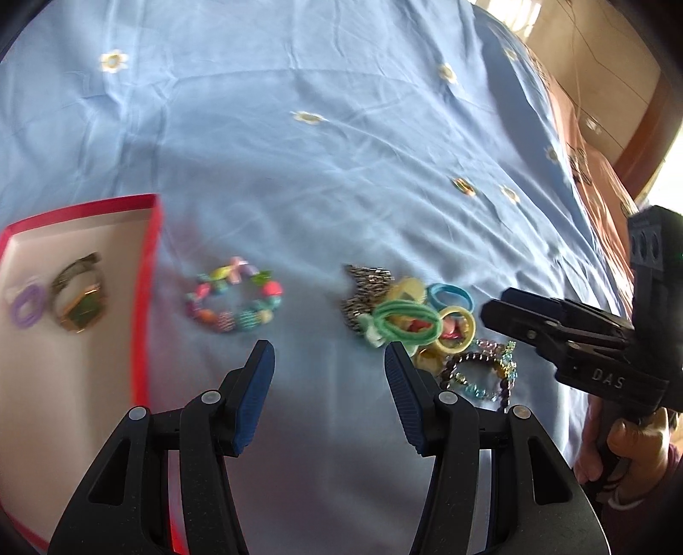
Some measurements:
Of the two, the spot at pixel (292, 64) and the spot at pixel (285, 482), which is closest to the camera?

The spot at pixel (285, 482)

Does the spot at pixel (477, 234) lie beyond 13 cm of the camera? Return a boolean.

True

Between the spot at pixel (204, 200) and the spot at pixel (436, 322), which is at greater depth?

The spot at pixel (204, 200)

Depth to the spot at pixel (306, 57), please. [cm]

30.5 cm

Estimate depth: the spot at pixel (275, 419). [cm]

12.8 cm

